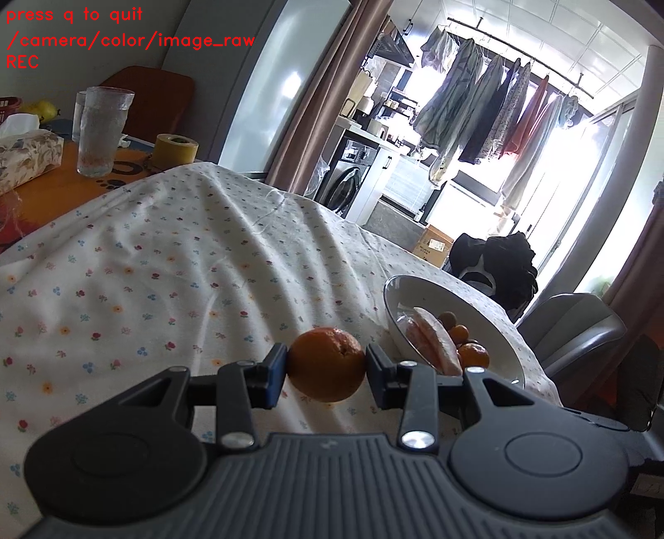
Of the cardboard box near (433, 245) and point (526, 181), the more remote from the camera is the cardboard box near (433, 245).
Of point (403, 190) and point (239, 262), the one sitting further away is point (403, 190).
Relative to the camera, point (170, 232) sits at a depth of 0.30 meters.
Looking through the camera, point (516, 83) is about 1.53 meters away.
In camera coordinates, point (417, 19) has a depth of 1.53 meters.
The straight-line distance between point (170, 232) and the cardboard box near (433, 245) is 2.40 meters.
